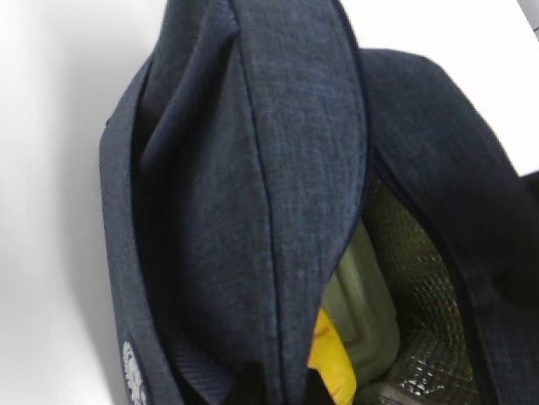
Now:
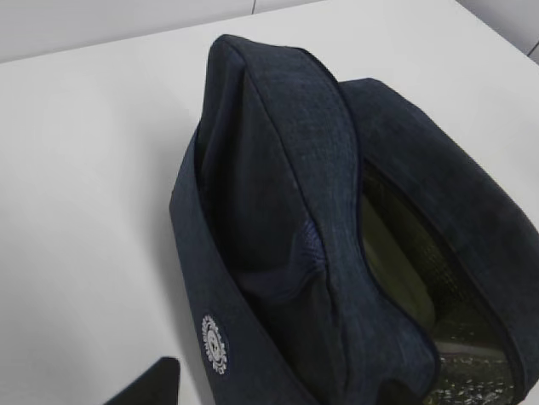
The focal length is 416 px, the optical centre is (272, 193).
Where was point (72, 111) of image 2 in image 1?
out of view
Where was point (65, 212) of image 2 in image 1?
out of view
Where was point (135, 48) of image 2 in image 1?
out of view
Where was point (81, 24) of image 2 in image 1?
out of view
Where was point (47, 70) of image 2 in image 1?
out of view
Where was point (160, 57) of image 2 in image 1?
out of view
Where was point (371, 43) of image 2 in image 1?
out of view
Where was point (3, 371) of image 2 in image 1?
out of view
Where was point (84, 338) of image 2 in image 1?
out of view
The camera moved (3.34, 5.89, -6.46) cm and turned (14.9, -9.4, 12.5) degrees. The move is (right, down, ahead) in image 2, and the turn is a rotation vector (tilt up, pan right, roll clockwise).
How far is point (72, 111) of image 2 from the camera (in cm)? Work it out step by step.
Same point in image 1: out of view, so can't triangulate
Estimated depth ≈ 41.8 cm
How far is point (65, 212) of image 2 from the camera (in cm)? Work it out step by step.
Same point in image 1: out of view, so can't triangulate
Estimated depth ≈ 35.1 cm
